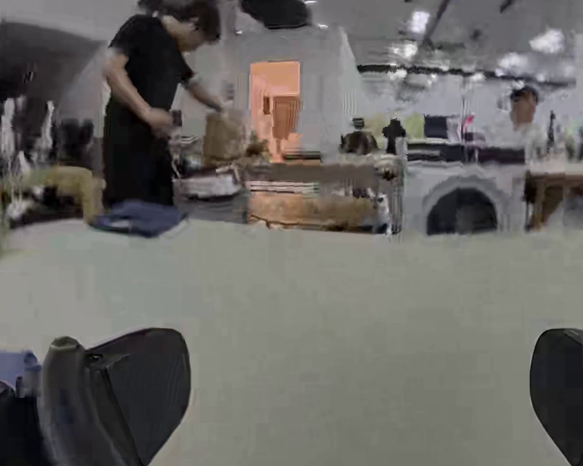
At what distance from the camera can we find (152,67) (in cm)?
128.7

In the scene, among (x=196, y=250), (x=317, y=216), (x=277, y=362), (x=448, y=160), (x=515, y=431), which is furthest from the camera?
(x=317, y=216)

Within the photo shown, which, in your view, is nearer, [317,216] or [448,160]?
[448,160]

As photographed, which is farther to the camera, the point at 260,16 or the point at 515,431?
the point at 260,16

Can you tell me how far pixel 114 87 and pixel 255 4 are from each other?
4.611 metres

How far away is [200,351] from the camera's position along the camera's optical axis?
1.363 feet

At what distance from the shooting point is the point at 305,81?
5.742m

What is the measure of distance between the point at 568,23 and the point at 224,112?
301.09 inches

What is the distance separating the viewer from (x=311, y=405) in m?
0.324

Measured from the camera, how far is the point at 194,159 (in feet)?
12.418

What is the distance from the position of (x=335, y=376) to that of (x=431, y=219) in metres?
1.118

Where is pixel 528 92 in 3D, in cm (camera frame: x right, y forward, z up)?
(167.1, 158.9, 96.9)

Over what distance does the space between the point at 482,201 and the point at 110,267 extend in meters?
1.407

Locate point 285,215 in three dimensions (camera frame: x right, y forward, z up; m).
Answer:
(-0.034, 1.656, 0.090)

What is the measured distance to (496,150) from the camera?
3.622ft

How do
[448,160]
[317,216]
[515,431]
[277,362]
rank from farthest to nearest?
[317,216], [448,160], [277,362], [515,431]

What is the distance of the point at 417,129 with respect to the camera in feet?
21.836

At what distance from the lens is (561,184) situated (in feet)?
3.396

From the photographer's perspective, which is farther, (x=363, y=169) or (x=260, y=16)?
(x=260, y=16)

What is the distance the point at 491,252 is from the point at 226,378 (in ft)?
2.306

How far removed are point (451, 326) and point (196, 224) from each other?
2.684 ft

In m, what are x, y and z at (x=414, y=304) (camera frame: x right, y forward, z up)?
(0.213, 0.517, -0.134)

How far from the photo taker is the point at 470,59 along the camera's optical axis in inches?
239.66
